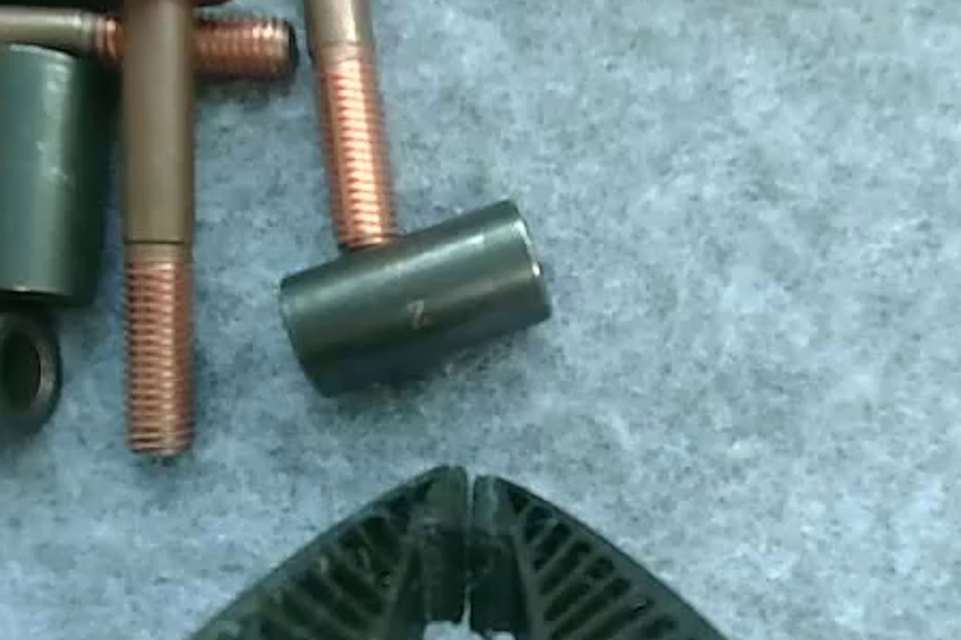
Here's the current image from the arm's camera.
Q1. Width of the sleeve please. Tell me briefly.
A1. Just about 0.7 in.

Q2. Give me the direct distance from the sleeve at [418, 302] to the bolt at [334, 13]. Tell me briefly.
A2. I'd say 1.8 in.

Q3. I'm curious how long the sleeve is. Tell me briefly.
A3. I'd guess 1.4 in.

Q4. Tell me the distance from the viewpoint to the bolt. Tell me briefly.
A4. That's 5.6 in.

